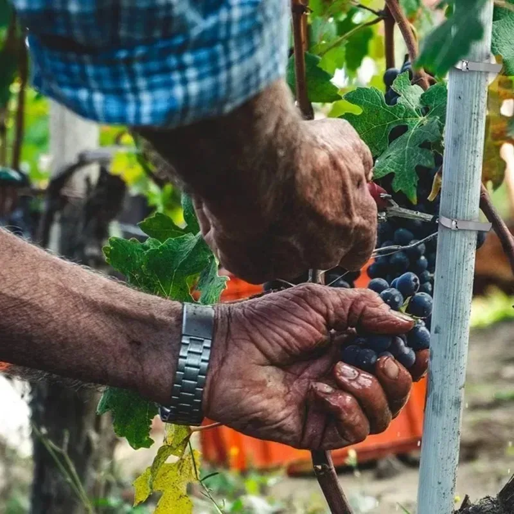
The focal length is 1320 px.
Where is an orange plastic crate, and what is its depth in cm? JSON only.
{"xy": [301, 459], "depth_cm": 178.2}
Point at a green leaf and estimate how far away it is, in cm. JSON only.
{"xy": [399, 115], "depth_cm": 82.9}
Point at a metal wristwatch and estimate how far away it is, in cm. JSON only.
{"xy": [191, 366], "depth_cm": 79.0}
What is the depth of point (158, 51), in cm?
68.4
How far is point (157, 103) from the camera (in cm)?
68.7
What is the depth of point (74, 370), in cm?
80.4
